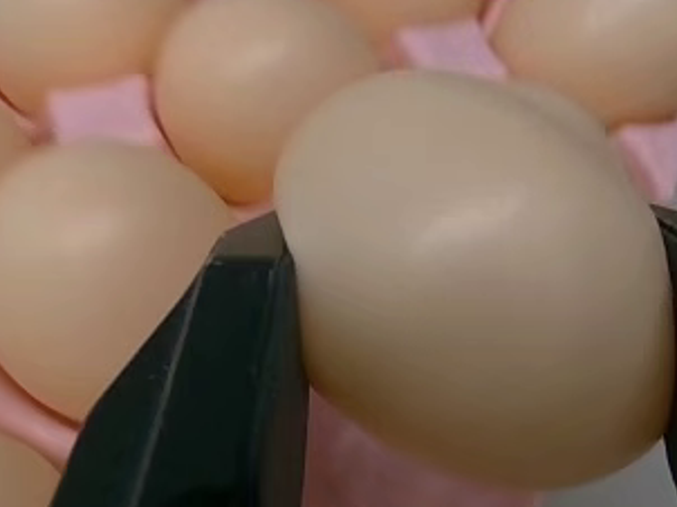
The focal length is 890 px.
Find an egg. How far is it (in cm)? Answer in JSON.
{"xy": [483, 272], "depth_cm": 8.0}
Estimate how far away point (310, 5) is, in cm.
15.0
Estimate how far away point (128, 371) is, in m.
0.07
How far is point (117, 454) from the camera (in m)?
0.07
